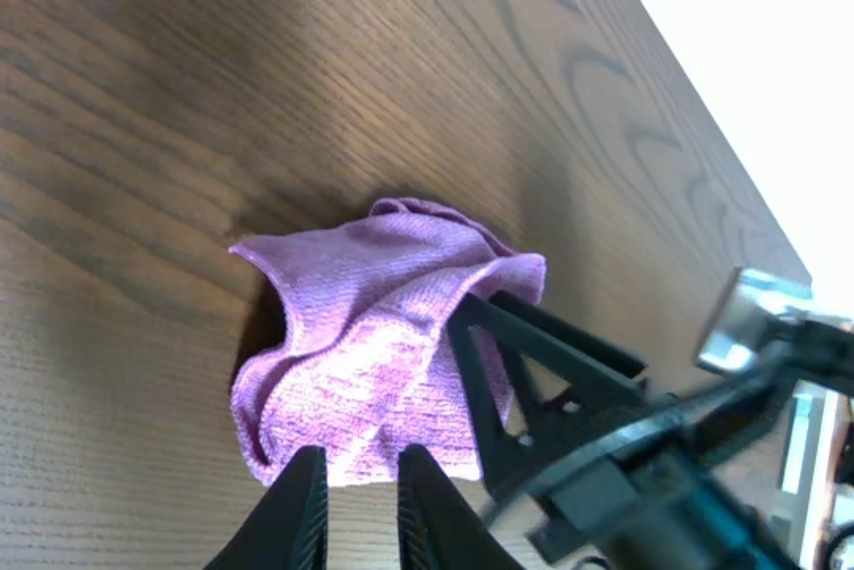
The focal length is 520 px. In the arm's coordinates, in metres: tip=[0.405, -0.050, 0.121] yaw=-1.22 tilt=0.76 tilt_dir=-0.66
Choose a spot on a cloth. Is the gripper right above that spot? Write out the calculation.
Cloth: pixel (351, 390)
Spot straight below the gripper: (135, 351)
Offset right in the picture ~ 0.081 m
Offset up in the picture ~ -0.022 m
Picture right, in the arm's axes = (cos(yaw), sin(yaw)) = (cos(-1.22), sin(-1.22)) = (0.344, -0.939)
Picture up, in the arm's axes = (-sin(yaw), cos(yaw)) = (0.939, 0.344)
Move = offset right * picture right + offset up * picture up = 0.081 * (0.344, -0.939) + (-0.022) * (0.939, 0.344) = (0.007, -0.084) m
New position = tip + move = (0.405, -0.050) + (0.007, -0.084) = (0.412, -0.134) m
Distance to move = sqrt(0.007**2 + (-0.084)**2) = 0.084 m
Lined up (within 0.02 m)? 0.084 >= 0.02, so no
